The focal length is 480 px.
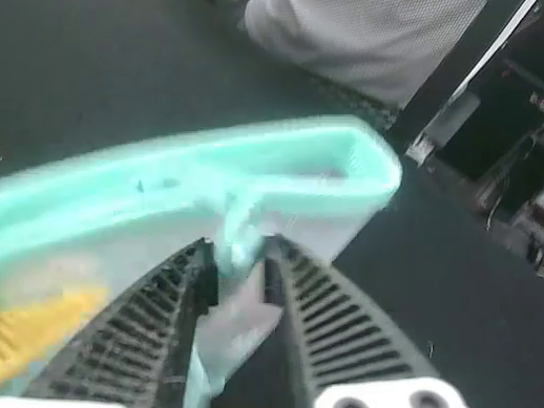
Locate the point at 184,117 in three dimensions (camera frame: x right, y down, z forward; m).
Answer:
(-0.081, -0.079, 0.435)

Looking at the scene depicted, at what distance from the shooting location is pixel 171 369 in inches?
3.57

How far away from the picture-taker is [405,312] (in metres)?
0.39

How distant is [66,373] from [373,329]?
57 millimetres

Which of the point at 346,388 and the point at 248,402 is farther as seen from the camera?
the point at 248,402

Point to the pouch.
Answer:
(171, 178)

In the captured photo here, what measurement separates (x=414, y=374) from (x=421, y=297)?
342mm

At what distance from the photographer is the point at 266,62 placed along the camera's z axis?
0.53 m

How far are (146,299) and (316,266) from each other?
0.04 m

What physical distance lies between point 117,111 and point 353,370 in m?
0.37

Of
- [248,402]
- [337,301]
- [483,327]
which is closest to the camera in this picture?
[337,301]

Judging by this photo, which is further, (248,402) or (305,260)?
(248,402)

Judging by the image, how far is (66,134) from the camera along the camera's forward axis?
0.38 metres

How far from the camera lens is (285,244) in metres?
0.13

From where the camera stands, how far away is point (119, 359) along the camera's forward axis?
0.09m

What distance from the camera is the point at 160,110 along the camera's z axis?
431 millimetres

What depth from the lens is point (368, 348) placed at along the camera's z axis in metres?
0.09

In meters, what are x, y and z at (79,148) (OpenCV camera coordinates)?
(-0.152, -0.044, 0.373)
